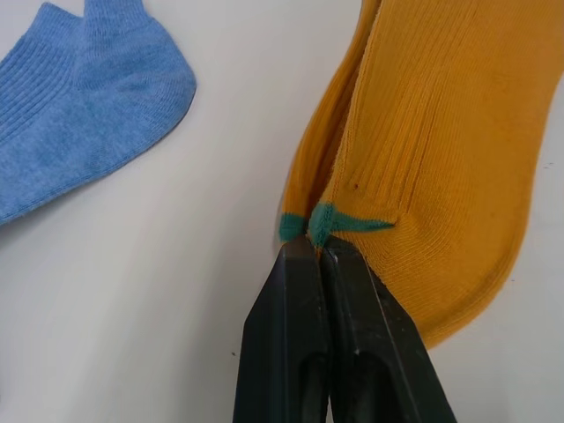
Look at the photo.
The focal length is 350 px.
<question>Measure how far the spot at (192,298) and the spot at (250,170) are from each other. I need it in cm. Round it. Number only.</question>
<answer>5</answer>
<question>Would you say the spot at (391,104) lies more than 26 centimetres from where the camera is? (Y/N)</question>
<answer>N</answer>
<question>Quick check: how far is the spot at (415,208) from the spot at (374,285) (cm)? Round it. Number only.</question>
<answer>5</answer>
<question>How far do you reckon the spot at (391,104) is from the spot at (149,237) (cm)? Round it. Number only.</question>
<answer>10</answer>
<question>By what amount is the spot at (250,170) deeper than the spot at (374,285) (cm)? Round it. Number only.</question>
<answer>6</answer>
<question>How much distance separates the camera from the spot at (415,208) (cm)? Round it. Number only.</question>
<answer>11</answer>
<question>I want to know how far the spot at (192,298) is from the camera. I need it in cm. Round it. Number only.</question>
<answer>12</answer>
